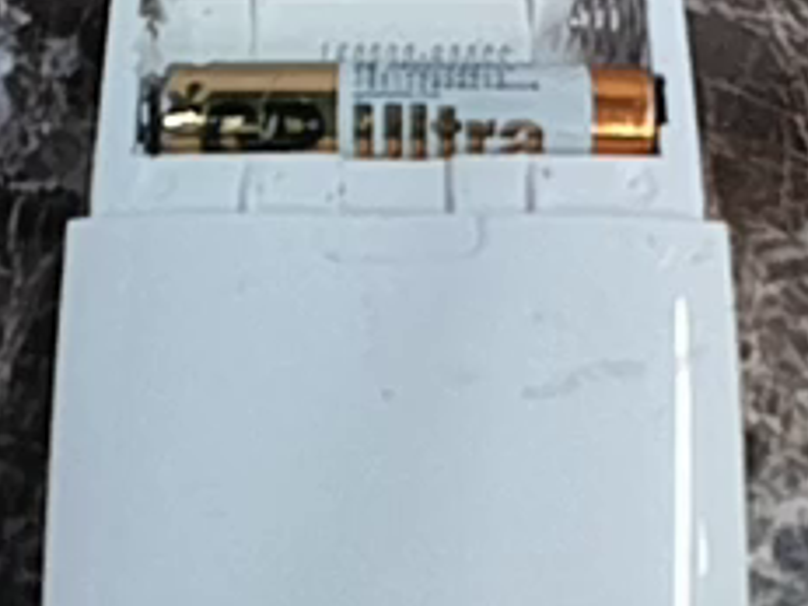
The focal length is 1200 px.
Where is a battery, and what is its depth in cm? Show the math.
Location: (362, 110)
Opposite edges: (148, 110), (659, 110)
Size in pixels = 659 - 148 = 511 px
True size ≈ 4.4 cm
Depth = focal length · true size / size in pixels = 1200 · 4.4 / 511 = 10.3 cm
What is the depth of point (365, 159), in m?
0.098
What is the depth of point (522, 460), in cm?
8.9
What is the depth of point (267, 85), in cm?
10.1
